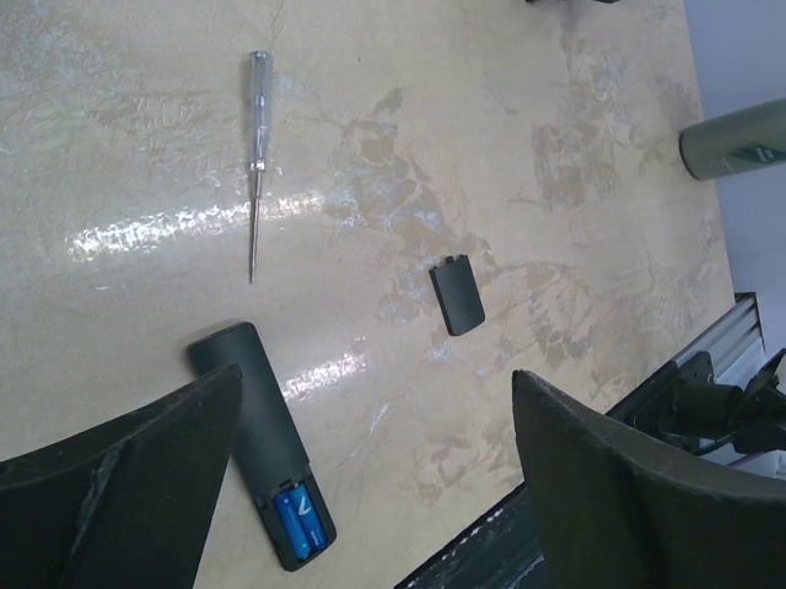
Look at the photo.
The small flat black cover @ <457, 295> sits 369 mm from the camera.
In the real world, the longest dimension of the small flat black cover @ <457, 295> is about 60 mm.
